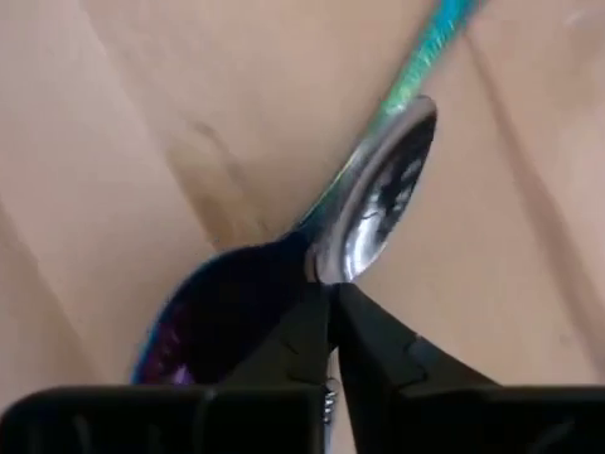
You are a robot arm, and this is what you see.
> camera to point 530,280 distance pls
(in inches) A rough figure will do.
approx. 5 inches
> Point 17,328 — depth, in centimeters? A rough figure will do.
approx. 11 centimeters
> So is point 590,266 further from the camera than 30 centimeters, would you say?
no
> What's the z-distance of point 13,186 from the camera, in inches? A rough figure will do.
approx. 4 inches
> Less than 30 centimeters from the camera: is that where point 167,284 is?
yes
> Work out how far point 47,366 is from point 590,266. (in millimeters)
approx. 162 millimeters
